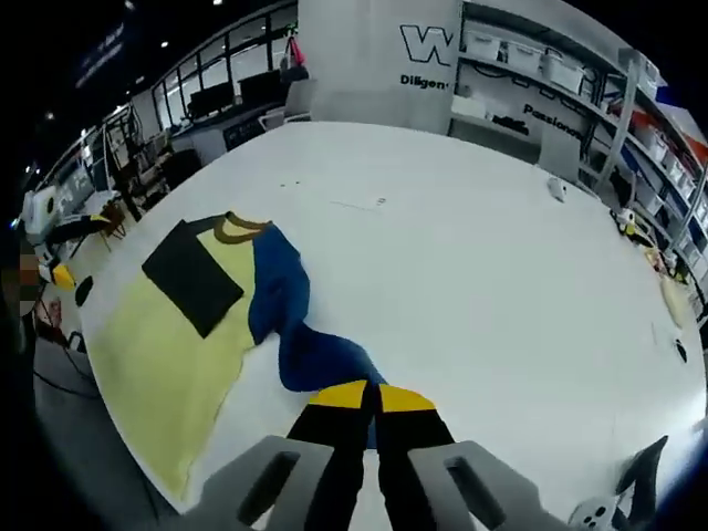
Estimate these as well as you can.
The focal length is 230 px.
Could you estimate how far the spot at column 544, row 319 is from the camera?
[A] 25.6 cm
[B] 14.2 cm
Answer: [A]
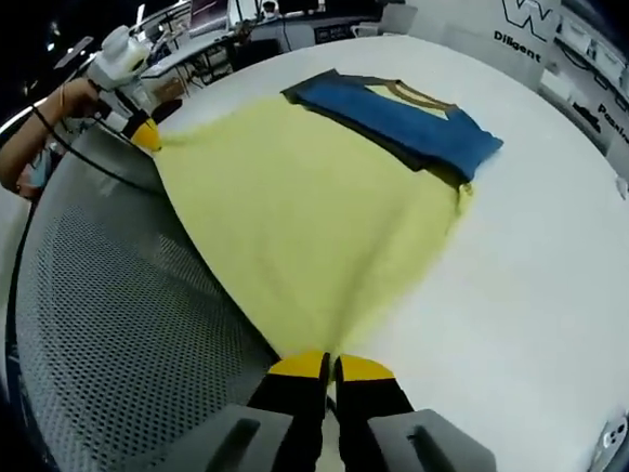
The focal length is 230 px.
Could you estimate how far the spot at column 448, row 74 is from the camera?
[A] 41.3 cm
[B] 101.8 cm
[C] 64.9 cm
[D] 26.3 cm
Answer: [A]
